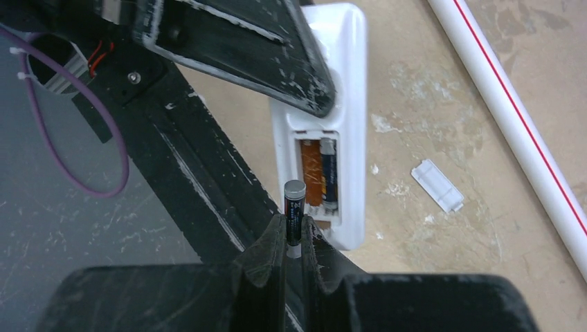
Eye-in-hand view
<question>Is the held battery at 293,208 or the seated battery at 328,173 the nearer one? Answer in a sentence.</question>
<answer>Of the seated battery at 328,173 and the held battery at 293,208, the one nearer the lens is the held battery.</answer>
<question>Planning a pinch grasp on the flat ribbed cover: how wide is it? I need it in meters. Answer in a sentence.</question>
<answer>The real-world width of the flat ribbed cover is close to 0.025 meters.</answer>
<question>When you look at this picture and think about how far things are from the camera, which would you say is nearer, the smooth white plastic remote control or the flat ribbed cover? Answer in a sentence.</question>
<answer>When the smooth white plastic remote control and the flat ribbed cover are compared by distance to the camera, the closer is the smooth white plastic remote control.</answer>
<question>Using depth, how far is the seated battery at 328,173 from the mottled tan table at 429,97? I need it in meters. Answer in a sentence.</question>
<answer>The actual distance between the seated battery at 328,173 and the mottled tan table is close to 0.202 meters.</answer>
